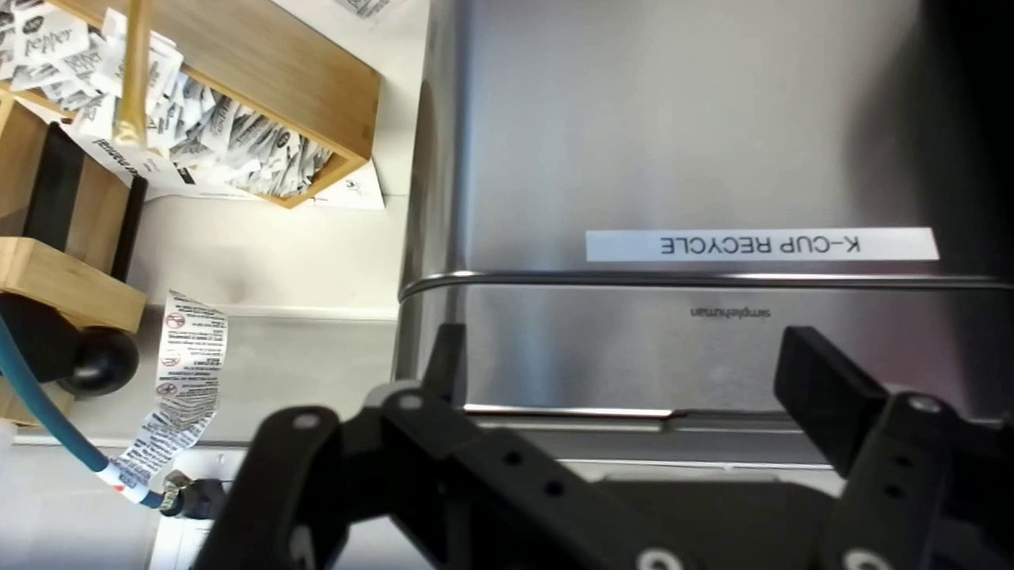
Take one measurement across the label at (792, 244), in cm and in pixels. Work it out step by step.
Real span ≈ 12.0 cm
Endpoints: (585, 246), (935, 243)
Apparent span = √((935 − 585)² + (246 − 243)²) = 350 px
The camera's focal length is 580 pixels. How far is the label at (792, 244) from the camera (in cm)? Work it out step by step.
Depth = focal length × real span ÷ apparent span = 580 × 12.0 ÷ 350 = 19.9 cm
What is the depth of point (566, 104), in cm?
23.0
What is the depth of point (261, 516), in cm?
8.4
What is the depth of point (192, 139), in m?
0.293
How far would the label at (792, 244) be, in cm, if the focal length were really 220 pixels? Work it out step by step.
Depth = focal length × real span ÷ apparent span = 220 × 12.0 ÷ 350 = 7.5 cm
